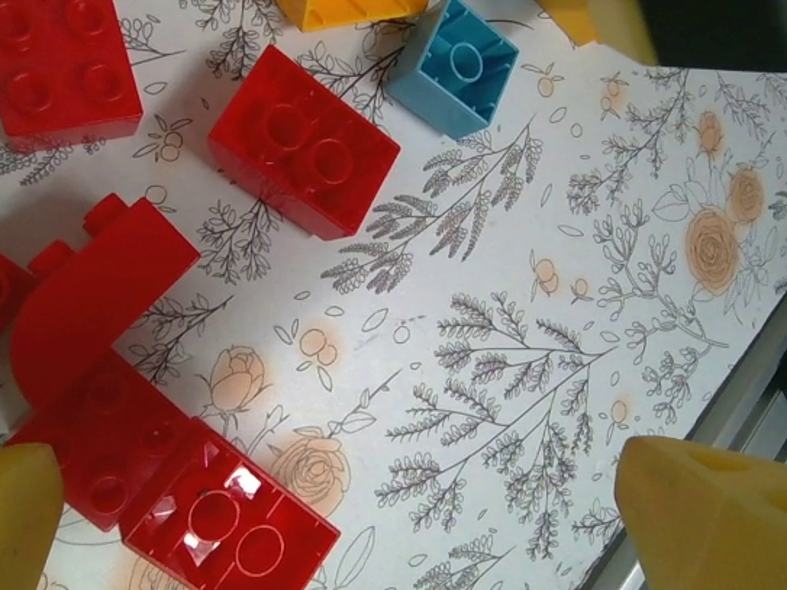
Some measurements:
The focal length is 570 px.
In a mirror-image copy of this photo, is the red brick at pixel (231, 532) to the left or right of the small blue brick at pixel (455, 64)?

Right

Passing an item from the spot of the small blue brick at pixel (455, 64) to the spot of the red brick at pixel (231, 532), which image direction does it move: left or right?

Left

